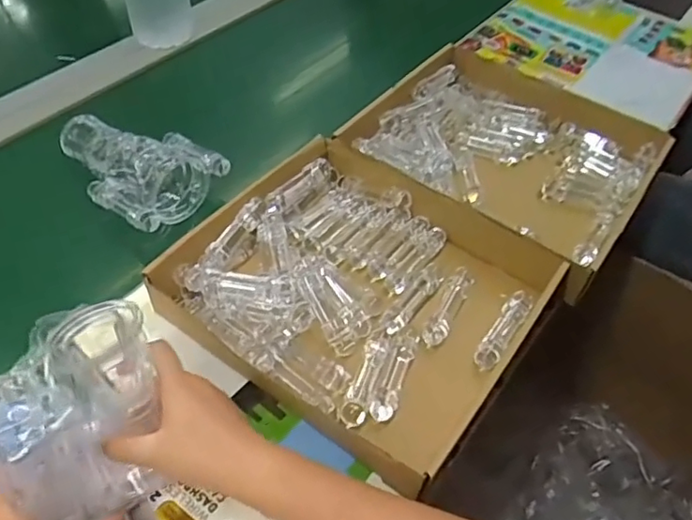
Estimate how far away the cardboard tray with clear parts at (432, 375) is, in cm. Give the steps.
Endpoints: (185, 235), (461, 438)
Real size ≈ 33.3 cm
Apparent size = √((461 − 185)² + (438 − 235)²) = 343 px
Focal length ≈ 600 px
Distance = focal length × real size / apparent size = 600 × 33.3 / 343 = 58.3 cm
